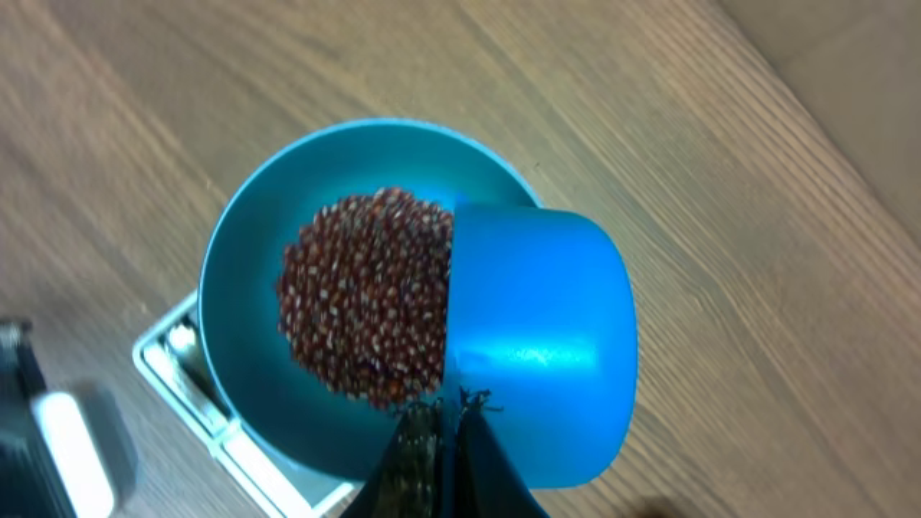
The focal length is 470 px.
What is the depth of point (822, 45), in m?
0.325
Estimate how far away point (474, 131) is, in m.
0.326
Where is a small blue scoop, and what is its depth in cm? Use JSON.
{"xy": [541, 317], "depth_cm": 10.4}
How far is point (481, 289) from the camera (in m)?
0.105
